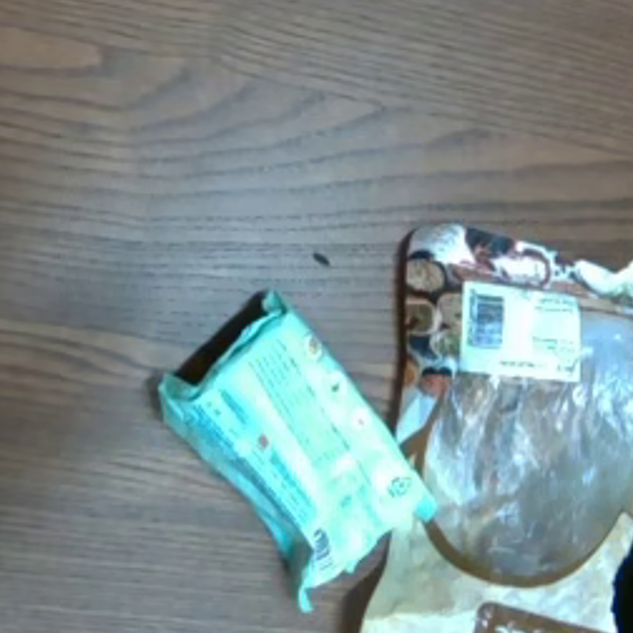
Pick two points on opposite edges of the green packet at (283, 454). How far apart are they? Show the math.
Physical size: about 6.4 cm
Edge pixels: (239, 487), (360, 397)
Apparent size = sqrt((360 - 239)^2 + (487 - 397)^2) = 151 px
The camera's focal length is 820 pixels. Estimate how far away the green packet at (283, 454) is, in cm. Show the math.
Distance from the camera = focal length * physical size / apparent size = 820 * 6.4 / 151 = 34.8 cm
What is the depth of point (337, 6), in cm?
37.7
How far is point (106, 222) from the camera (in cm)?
35.4
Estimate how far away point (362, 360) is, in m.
0.376
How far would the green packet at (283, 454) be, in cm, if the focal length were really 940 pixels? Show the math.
Distance from the camera = focal length * physical size / apparent size = 940 * 6.4 / 151 = 39.8 cm
